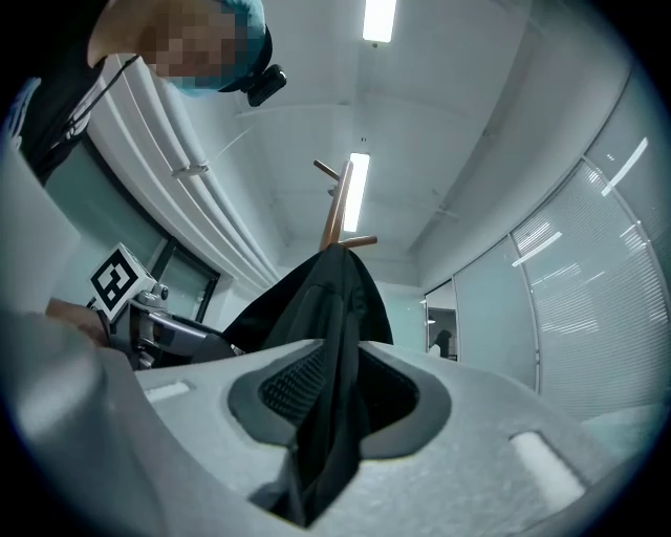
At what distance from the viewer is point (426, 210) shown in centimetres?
250.9

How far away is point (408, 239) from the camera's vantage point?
127.12 inches

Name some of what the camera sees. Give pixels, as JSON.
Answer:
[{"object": "garment", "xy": [326, 294]}]

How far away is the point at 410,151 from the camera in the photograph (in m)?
1.74

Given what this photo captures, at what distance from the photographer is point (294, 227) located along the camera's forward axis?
11.027 ft

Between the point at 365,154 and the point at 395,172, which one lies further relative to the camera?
the point at 395,172

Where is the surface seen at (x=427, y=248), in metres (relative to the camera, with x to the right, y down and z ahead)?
(1.879, -0.363, 3.041)

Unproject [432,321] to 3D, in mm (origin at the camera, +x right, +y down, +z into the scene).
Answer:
(1803, 1060, 2649)

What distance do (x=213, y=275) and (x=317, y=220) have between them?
6.896ft

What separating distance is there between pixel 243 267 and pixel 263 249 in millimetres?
669

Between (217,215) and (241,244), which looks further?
(241,244)

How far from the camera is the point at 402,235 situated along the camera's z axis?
124.39 inches

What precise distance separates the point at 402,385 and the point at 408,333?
314.7 centimetres

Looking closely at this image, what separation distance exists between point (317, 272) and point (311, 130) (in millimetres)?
2327

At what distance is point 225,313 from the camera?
1.99 m

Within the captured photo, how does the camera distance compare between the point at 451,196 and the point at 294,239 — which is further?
the point at 294,239

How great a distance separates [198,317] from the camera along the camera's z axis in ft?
5.86

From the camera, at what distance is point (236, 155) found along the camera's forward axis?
1.59m
